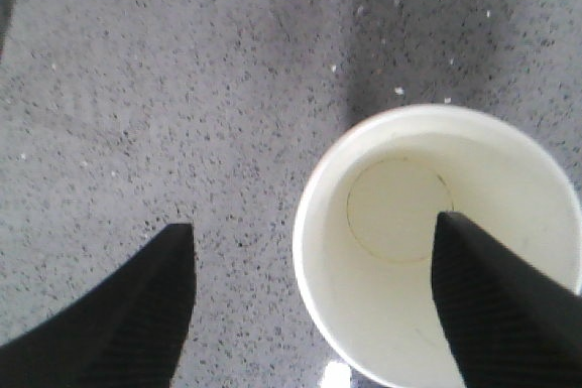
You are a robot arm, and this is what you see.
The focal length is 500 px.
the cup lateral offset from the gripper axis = Right 4 centimetres.
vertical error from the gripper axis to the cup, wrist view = Down 10 centimetres.
